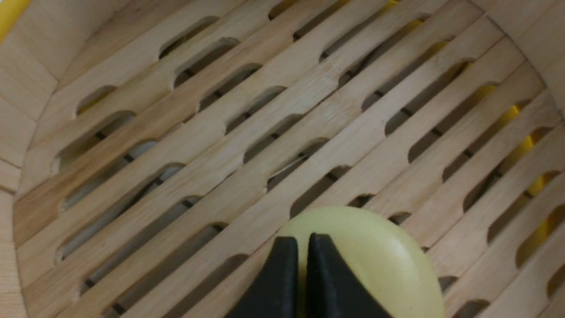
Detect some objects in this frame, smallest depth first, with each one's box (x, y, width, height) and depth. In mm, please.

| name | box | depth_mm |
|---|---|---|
| pale green round object | [277, 207, 167, 111] | 117 |
| bamboo steamer basket | [0, 0, 565, 318] | 157 |

